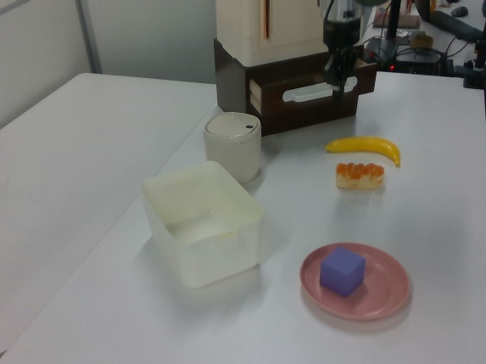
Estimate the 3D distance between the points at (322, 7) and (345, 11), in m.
0.052
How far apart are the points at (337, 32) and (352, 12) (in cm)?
4.9
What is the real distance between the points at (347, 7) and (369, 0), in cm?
11.4
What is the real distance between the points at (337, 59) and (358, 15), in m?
0.096
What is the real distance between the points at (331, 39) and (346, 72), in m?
0.097
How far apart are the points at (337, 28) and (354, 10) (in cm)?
4.6
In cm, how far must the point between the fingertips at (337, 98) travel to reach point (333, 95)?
1.8
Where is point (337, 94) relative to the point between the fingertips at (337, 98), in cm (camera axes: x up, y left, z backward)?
0.4, 0.6, 1.9
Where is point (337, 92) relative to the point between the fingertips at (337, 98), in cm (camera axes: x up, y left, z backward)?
0.7, 0.7, 2.1
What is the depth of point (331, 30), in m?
1.058
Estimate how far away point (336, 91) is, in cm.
114.8
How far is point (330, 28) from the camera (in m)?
1.057
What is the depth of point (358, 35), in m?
1.067
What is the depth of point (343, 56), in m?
1.090
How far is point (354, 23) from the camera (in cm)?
105.1
